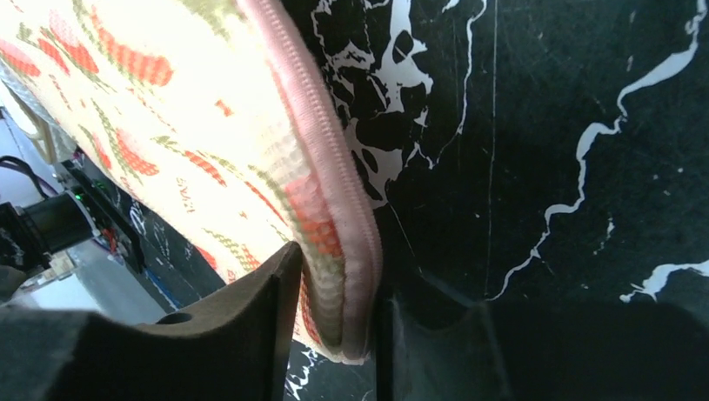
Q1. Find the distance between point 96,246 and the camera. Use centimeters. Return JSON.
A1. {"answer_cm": 53.5}

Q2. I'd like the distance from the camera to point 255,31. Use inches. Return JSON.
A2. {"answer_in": 4.0}

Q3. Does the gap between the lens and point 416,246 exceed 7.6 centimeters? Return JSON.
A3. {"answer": true}

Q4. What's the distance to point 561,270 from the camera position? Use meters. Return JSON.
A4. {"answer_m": 0.113}

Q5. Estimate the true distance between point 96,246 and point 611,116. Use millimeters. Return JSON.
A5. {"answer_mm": 626}

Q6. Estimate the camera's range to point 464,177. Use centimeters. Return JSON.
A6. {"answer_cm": 12.1}

